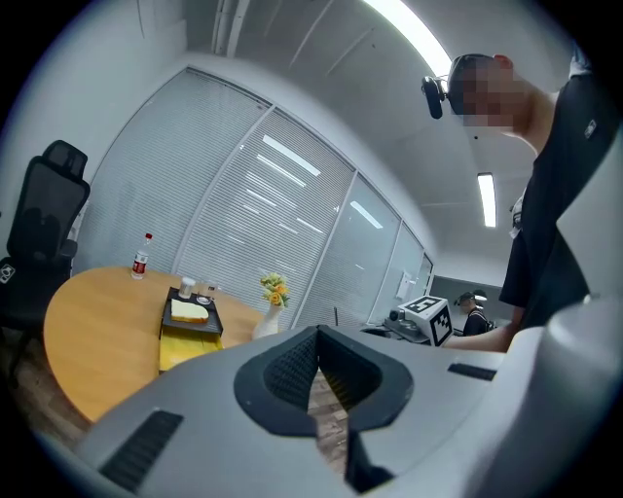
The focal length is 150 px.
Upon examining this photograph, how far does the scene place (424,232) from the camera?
2.487 m

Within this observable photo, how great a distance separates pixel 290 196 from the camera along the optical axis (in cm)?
122.0

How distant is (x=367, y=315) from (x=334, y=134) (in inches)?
89.75

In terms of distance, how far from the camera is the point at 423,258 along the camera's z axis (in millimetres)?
2600

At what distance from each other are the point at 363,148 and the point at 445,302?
2024 millimetres

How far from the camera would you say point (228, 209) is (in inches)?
39.44

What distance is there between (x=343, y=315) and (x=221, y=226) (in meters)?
1.537

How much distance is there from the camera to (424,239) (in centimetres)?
251.1

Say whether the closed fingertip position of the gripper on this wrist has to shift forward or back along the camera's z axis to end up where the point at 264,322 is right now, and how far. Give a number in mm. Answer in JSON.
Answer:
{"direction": "forward", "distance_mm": 448}

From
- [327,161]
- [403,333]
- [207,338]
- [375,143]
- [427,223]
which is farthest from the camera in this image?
[427,223]

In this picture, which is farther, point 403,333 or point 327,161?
point 327,161

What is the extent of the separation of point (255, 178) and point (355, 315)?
1.841 metres

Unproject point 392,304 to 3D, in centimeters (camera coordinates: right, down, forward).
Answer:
(128.8, 88.9, 211.1)

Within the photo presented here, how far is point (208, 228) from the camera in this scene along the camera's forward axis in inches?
37.32

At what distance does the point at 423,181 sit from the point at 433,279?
2.342m

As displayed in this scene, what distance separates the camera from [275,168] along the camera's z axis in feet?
3.734

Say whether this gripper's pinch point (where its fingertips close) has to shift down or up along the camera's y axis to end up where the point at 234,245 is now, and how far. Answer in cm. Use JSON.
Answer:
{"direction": "up", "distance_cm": 8.6}

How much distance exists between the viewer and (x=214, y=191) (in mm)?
940

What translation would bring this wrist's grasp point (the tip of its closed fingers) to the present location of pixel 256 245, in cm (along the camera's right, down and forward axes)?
(-45.3, -8.7, 101.2)

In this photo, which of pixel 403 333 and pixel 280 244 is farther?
pixel 280 244

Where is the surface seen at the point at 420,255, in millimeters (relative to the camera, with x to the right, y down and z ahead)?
(2047, 105, 2438)

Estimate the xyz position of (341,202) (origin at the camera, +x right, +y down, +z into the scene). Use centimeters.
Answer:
(29.8, -49.2, 147.6)

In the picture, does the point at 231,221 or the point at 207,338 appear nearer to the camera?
the point at 207,338

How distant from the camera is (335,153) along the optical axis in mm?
1398

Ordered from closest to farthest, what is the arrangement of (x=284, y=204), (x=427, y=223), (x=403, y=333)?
(x=403, y=333) < (x=284, y=204) < (x=427, y=223)

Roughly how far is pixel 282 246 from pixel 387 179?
68.93 inches

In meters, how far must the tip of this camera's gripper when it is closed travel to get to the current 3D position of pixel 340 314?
1.662
